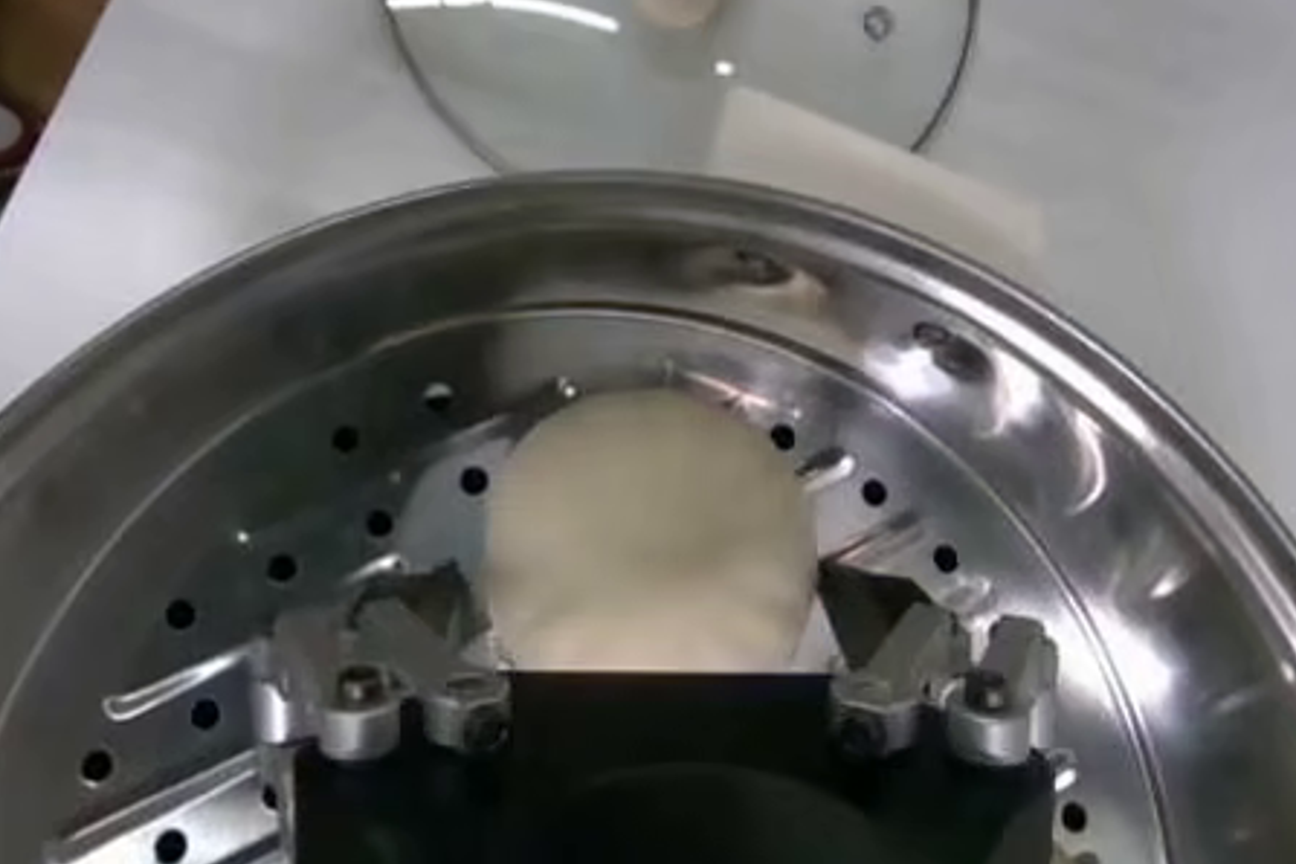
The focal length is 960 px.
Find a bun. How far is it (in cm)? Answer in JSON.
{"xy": [642, 532], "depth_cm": 20.3}
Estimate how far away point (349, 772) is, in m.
0.139
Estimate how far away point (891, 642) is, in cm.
17.4
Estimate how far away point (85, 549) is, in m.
0.209
